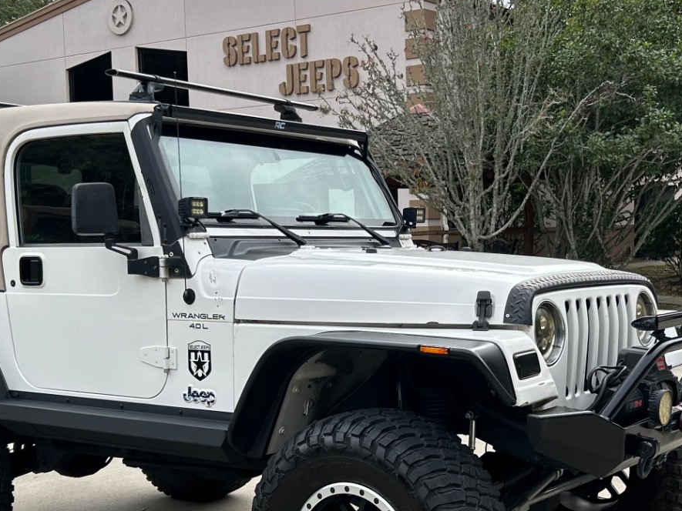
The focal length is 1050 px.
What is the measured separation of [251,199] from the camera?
444 cm

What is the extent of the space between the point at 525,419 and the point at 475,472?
0.27m

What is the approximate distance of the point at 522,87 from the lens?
42.8 feet

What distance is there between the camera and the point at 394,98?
47.1 feet

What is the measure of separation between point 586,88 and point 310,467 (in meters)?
10.9

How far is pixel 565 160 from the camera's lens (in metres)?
13.6

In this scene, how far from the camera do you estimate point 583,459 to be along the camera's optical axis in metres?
3.29

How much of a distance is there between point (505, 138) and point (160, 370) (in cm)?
967

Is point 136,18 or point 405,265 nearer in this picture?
point 405,265

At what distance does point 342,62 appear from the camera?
18.1 m

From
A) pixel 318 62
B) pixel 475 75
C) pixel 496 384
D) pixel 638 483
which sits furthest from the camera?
pixel 318 62

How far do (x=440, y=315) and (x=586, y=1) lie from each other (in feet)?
35.9

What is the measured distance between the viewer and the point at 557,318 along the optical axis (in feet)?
11.9

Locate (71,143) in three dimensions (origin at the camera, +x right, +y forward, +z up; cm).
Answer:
(-112, 446, 46)

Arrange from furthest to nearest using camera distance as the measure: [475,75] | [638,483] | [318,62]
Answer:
[318,62]
[475,75]
[638,483]

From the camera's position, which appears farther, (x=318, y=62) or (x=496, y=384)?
(x=318, y=62)

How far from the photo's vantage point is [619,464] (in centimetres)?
335

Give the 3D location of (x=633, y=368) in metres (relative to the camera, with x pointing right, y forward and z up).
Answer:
(1.01, 3.57, -0.39)

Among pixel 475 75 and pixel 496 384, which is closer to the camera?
pixel 496 384

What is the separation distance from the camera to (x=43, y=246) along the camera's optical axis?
4500mm

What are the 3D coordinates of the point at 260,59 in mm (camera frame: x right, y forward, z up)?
(-1447, 19482, 3576)

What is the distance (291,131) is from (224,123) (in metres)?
0.38

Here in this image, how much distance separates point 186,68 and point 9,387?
1707 centimetres
